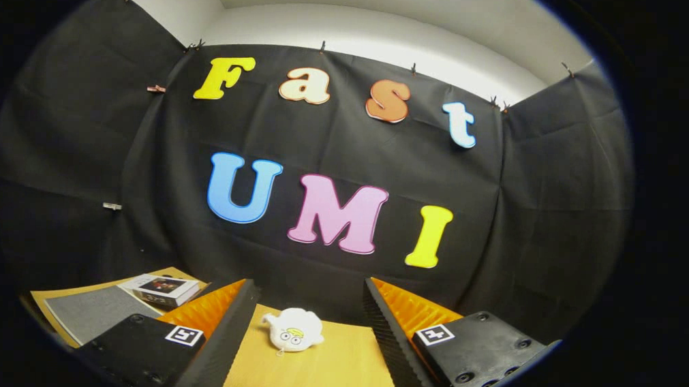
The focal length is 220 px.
am i right that point 249,27 is further from camera than point 174,54
Yes

What's the range from the camera to point 232,50, in centimeters?
It's roughly 92.1 centimetres from the lens.

what depth is point 288,155 at
Measure in centimeters.
Somewhere near 89.8 centimetres.

If you measured straight from point 415,232 to point 249,27 with a ruler, what would you get, in centimeters?
Roughly 174.3 centimetres in a straight line.

Less than 40 centimetres between the lens and point 415,232?
No

What's the distance from my viewpoint to point 152,141, in centimeters?
The depth is 79.9 centimetres.

Could you estimate how far point 409,155 is from the camera, in centimeters?
The depth is 94.3 centimetres.

So how far is point 174,54 from point 409,155, in centimeters?
About 151.3 centimetres.

